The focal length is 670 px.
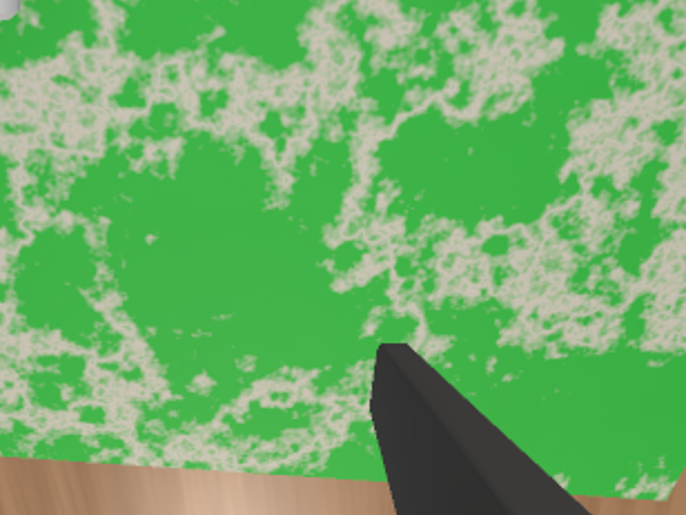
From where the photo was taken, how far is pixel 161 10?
0.143 metres

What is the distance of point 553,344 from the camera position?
0.216 metres

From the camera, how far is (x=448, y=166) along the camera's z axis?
17.9 centimetres

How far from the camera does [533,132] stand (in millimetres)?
180

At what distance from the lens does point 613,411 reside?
23.5cm

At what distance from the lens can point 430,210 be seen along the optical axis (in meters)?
0.185
